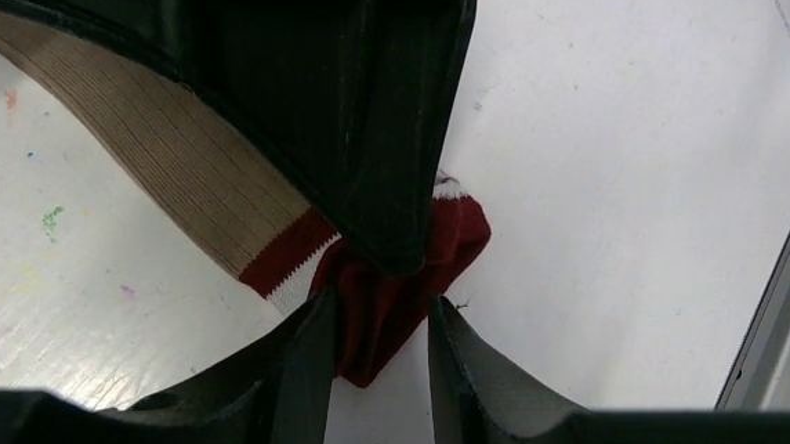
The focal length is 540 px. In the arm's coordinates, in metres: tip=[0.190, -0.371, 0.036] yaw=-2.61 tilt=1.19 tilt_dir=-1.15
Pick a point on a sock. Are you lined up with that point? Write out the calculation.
Sock: pixel (200, 169)
Spot straight below the gripper: (367, 316)
Gap right in the picture ≈ -0.054 m
Gap up in the picture ≈ 0.044 m
Picture right, in the arm's axes = (cos(yaw), sin(yaw)) = (cos(-2.61), sin(-2.61)) = (-0.862, -0.507)
Picture up, in the arm's axes = (-sin(yaw), cos(yaw)) = (0.507, -0.862)
Move = gap right × picture right + gap up × picture up = -0.054 × (-0.862, -0.507) + 0.044 × (0.507, -0.862) = (0.069, -0.011) m
New position = tip + move = (0.190, -0.371) + (0.069, -0.011) = (0.259, -0.382) m
Length of the move = √(0.069² + (-0.011)²) = 0.070 m
Lined up (within 0.02 m)? 0.070 ≥ 0.02, so no
